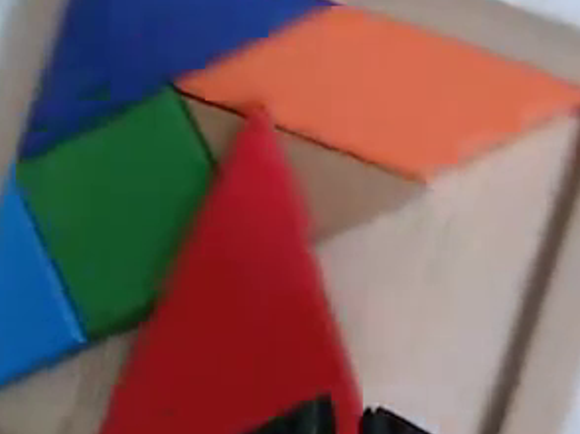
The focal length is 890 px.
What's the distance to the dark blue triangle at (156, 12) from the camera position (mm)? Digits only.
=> 169
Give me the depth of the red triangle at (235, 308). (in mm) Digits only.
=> 161
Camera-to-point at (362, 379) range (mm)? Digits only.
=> 165
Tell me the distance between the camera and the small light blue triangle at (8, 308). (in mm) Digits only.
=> 171
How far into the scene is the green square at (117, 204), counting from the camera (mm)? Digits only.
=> 167
